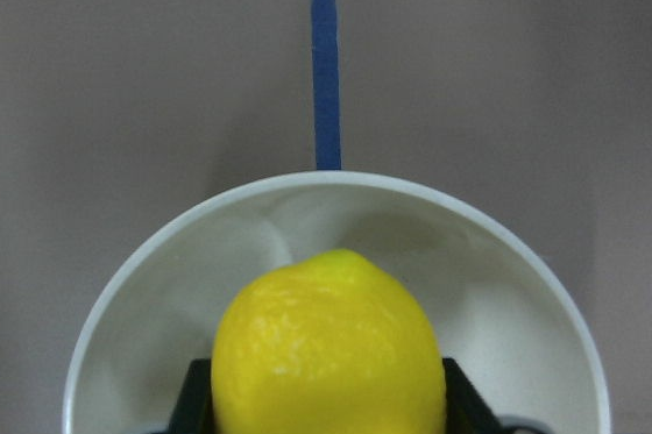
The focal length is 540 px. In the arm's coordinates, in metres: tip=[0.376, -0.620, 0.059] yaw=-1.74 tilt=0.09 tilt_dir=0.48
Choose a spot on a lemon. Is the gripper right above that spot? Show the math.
Lemon: at (326, 360)
Spot straight below the gripper: (321, 385)
Error right in the image ≈ 0.001 m
Error up in the image ≈ 0.020 m
Image right, in the arm's axes = (cos(yaw), sin(yaw)) = (cos(-1.74), sin(-1.74)) = (-0.168, -0.986)
Image up, in the arm's axes = (-sin(yaw), cos(yaw)) = (0.986, -0.168)
Move = error right × image right + error up × image up = 0.001 × (-0.168, -0.986) + 0.020 × (0.986, -0.168) = (0.020, -0.004) m
Goal = tip + move = (0.376, -0.620) + (0.020, -0.004) = (0.396, -0.624) m
Length of the move = √(0.020² + (-0.004)²) = 0.02040 m
Lined up (within 0.02 m)? 0.02040 ≥ 0.02, so no
